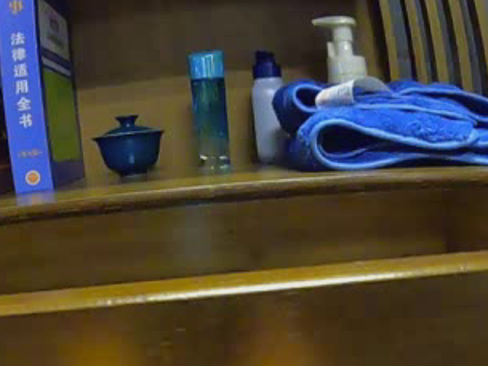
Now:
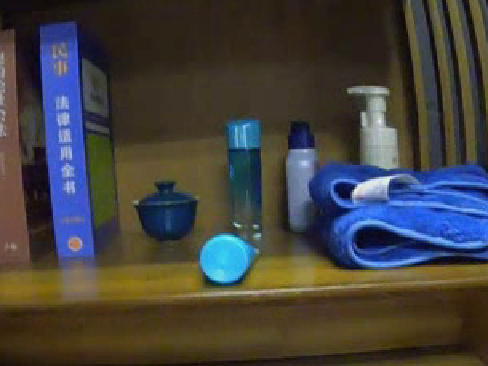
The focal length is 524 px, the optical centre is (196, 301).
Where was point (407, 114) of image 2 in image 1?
[376, 54]
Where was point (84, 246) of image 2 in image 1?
[42, 180]
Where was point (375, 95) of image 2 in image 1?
[340, 24]
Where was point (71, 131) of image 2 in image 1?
[27, 66]
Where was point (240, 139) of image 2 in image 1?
[203, 69]
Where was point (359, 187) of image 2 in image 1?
[322, 92]
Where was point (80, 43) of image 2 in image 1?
out of view
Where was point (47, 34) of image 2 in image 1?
out of view
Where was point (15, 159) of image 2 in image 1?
out of view
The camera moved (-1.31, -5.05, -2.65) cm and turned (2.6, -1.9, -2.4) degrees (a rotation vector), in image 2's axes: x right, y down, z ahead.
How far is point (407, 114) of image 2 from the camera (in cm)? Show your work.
In image 1: (376, 54)
Lens distortion: too large to triangulate
Estimated depth ~ 58.9 cm
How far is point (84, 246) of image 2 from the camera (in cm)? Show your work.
In image 1: (42, 180)
Lens distortion: too large to triangulate
Estimated depth ~ 48.8 cm
